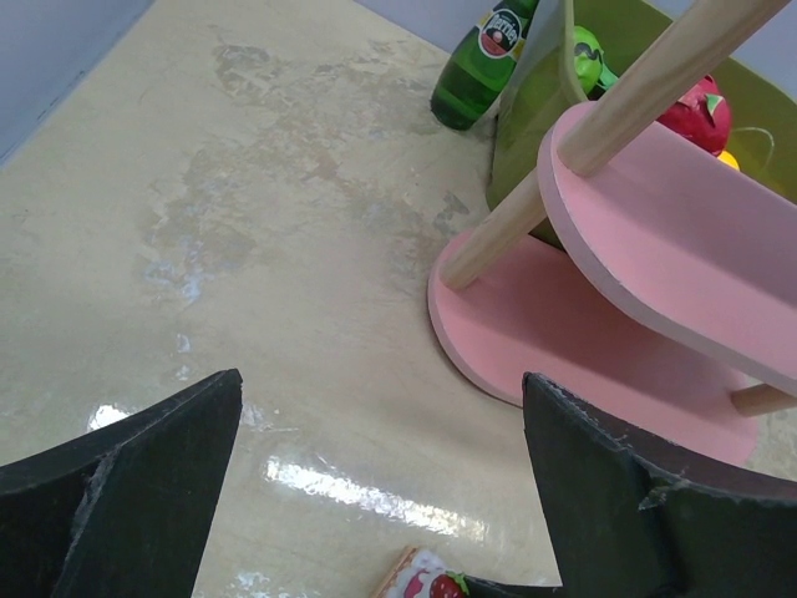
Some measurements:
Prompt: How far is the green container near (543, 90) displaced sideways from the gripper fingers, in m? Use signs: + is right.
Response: 0.138

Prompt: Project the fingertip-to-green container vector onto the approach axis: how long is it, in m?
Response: 0.363

